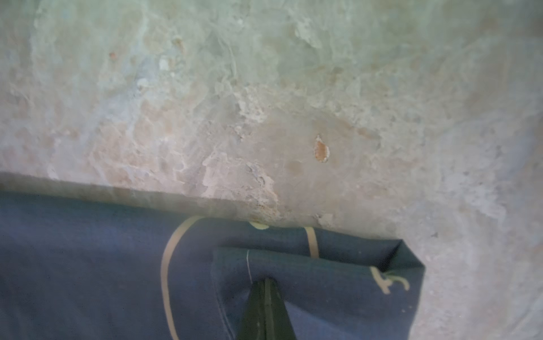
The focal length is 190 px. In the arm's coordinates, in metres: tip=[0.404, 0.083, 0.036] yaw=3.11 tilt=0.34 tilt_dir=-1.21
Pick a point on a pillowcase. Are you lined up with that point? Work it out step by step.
Pillowcase: at (337, 279)
Where the gripper would land: (271, 260)
Gap right in the image ≈ 0.033 m
Gap up in the image ≈ 0.011 m, after correcting for the viewing angle (in raw pixels, the point is below the landing spot)
Image right, in the arm's axes = (cos(yaw), sin(yaw)) = (cos(3.11), sin(3.11)) = (-1.000, 0.032)
Image up, in the arm's axes = (-sin(yaw), cos(yaw)) = (-0.032, -1.000)
Move = gap right · image right + gap up · image up = 0.033 · (-1.000, 0.032) + 0.011 · (-0.032, -1.000) = (-0.033, -0.010) m
Goal = tip + move = (0.404, 0.083) + (-0.033, -0.010) = (0.371, 0.073) m
Length of the move = √((-0.033)² + (-0.010)²) = 0.034 m
Lined up (within 0.02 m)? 0.034 ≥ 0.02, so no
